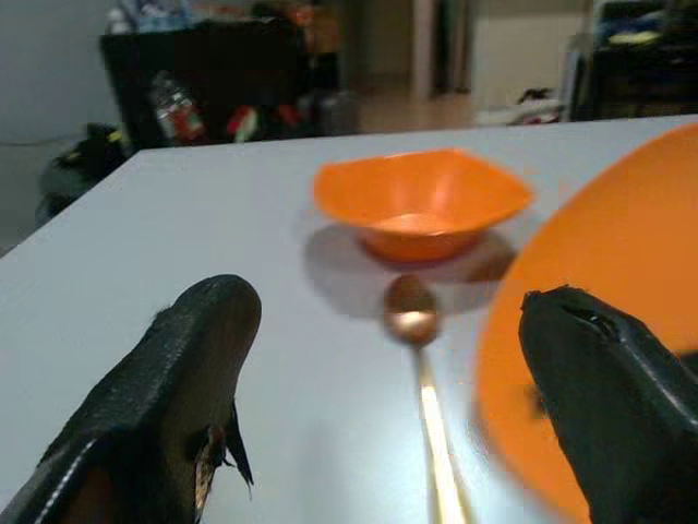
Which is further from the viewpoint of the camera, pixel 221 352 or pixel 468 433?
pixel 468 433

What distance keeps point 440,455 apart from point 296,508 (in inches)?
2.95

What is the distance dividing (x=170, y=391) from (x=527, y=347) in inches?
2.93

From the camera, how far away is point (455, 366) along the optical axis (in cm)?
27.9

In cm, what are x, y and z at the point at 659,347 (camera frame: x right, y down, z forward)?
(4.8, 1.3, 6.8)

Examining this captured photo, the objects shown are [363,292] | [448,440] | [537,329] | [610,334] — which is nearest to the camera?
[610,334]

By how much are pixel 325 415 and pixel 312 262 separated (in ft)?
0.558

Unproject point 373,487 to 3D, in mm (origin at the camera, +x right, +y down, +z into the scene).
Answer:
(10, 108, 212)

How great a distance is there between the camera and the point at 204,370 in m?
0.072

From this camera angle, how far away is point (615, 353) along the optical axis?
2.74 inches

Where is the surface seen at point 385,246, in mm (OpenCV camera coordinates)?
(27, -13, 365)

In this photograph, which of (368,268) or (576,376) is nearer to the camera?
(576,376)

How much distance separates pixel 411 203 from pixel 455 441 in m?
0.267

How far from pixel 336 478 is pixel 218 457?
15.6cm

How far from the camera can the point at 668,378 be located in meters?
0.063

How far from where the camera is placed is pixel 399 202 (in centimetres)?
44.9

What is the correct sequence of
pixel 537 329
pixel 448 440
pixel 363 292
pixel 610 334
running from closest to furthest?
pixel 610 334 < pixel 537 329 < pixel 448 440 < pixel 363 292

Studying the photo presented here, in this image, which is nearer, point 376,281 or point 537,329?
point 537,329

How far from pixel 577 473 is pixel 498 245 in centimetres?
33.9

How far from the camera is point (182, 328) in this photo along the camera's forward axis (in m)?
0.072

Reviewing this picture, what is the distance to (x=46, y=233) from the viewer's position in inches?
19.23

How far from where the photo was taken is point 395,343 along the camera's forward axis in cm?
30.1

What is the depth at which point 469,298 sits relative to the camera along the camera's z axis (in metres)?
0.340
